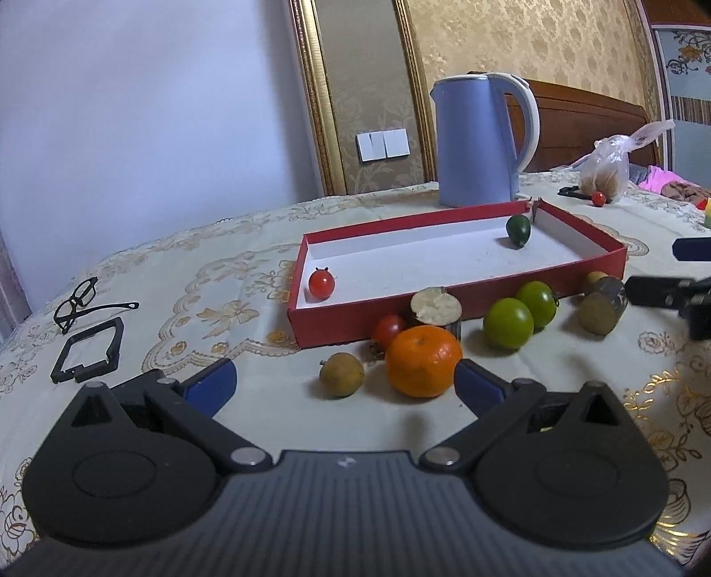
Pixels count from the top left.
From the camera, which is not to the left of the other, the cherry tomato at pixel (321,283) or the dark green fruit at pixel (518,230)?
the dark green fruit
To tow the dark green fruit at pixel (518,230) farther from the brown fruit at pixel (341,374), which way should the robot drag it, right or left?
right
If you cut the photo vertically between the blue kettle and the cherry tomato at pixel (321,283), would the cherry tomato at pixel (321,283) be on the right-hand piece?
no
If the frame were rotated by one half-turn, where would the blue kettle sit relative to the brown fruit at pixel (341,374), left or right?
left
Leaving out the nearer of the brown fruit at pixel (341,374) and the blue kettle to the camera, is the blue kettle the one left?
yes
Does the brown fruit at pixel (341,374) fall short of being as close to the camera as the dark green fruit at pixel (518,230)?
no
